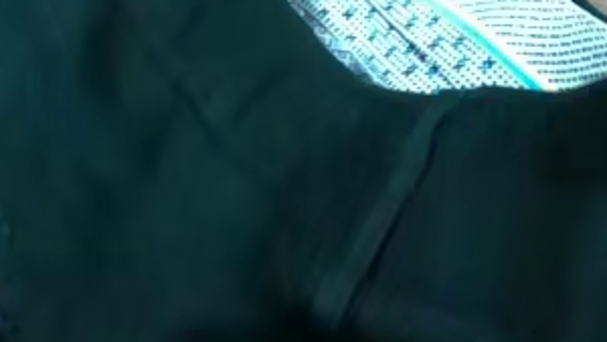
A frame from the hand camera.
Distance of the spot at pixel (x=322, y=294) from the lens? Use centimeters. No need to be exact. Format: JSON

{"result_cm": 14}

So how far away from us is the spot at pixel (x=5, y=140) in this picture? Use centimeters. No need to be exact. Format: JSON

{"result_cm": 14}

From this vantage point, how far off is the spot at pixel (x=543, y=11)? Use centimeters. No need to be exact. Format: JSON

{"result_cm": 15}

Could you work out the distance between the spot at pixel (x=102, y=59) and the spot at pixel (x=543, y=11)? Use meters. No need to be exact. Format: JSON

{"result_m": 0.10}

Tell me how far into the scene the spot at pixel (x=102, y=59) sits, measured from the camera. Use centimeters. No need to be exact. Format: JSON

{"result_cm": 15}

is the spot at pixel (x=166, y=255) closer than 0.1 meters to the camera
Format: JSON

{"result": false}

